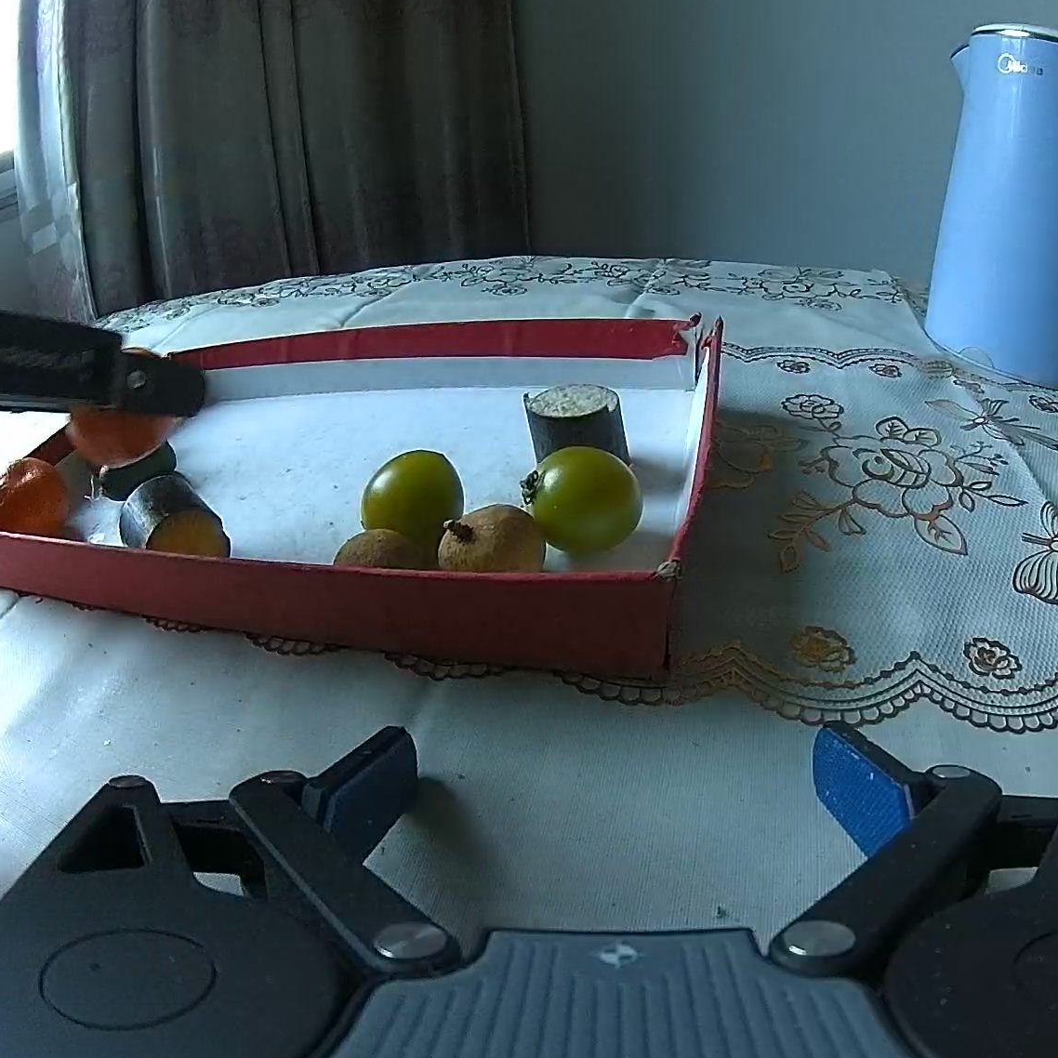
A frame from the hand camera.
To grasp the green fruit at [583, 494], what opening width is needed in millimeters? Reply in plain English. My estimate is 32 mm.
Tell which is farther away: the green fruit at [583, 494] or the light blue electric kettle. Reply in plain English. My answer is the light blue electric kettle.
